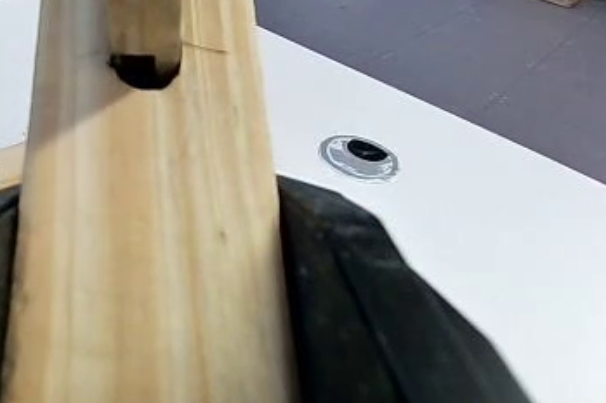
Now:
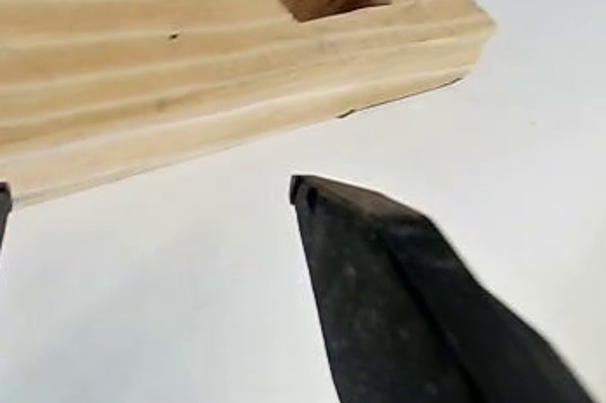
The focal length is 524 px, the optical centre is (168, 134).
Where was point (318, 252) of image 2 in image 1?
on the gripper
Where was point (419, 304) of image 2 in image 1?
on the gripper
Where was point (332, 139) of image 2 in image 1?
out of view
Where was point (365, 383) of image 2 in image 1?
on the gripper
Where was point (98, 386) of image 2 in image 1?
out of view
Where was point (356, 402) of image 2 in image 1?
on the gripper
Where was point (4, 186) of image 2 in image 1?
out of view
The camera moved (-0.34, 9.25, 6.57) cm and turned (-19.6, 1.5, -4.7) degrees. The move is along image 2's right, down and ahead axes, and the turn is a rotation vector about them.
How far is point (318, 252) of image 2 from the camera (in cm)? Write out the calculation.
Match in image 1: it moves with the camera, so can't triangulate
Estimated depth ≈ 8.9 cm
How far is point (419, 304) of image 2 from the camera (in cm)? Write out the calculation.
Match in image 1: it moves with the camera, so can't triangulate
Estimated depth ≈ 6.0 cm
